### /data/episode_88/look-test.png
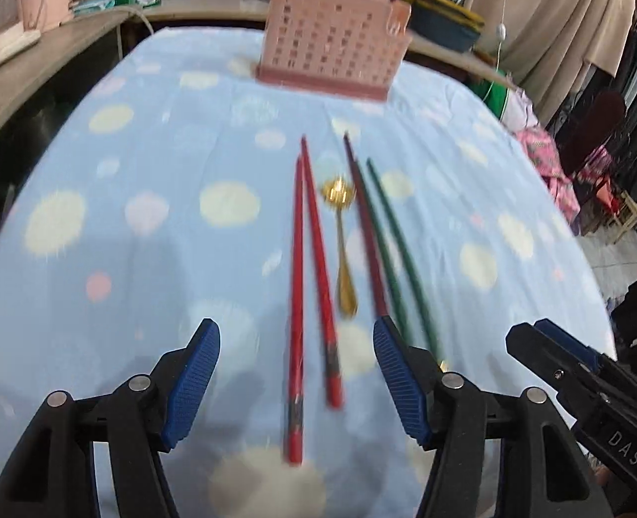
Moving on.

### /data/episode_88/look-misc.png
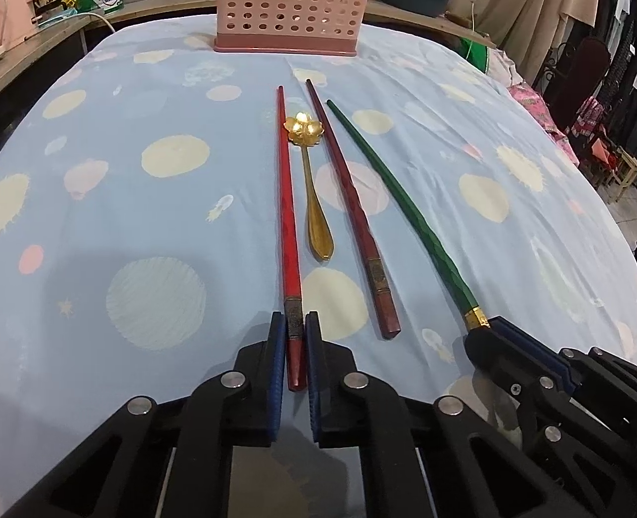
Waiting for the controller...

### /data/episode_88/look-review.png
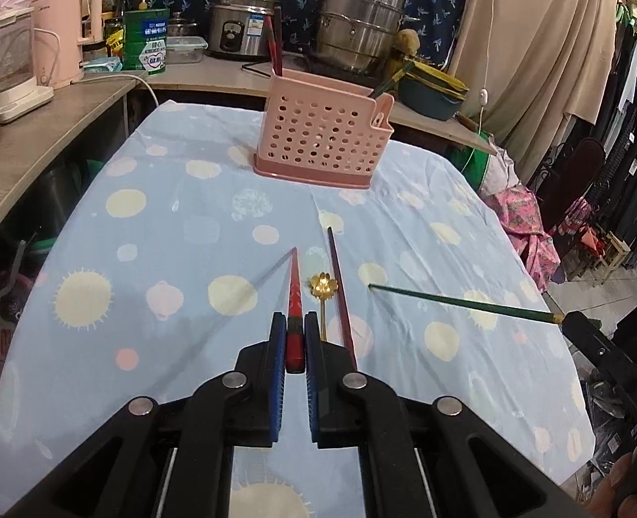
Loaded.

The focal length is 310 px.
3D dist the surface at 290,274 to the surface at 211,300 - 8.5 cm
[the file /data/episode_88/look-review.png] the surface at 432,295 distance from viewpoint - 34.5 cm
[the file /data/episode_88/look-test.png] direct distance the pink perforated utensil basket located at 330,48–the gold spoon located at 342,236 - 24.3 cm
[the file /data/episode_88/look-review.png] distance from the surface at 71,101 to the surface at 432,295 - 69.3 cm
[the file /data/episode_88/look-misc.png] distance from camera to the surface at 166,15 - 44.6 cm
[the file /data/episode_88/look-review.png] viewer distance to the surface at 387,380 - 25.7 cm
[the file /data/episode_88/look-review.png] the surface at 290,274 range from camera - 31.0 cm
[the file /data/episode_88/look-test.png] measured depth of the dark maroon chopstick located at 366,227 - 23.9 cm
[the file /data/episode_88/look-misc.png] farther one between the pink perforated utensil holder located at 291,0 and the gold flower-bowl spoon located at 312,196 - The pink perforated utensil holder
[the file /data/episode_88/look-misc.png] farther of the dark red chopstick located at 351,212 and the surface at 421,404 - The dark red chopstick located at 351,212
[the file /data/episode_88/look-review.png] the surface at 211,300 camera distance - 26.3 cm
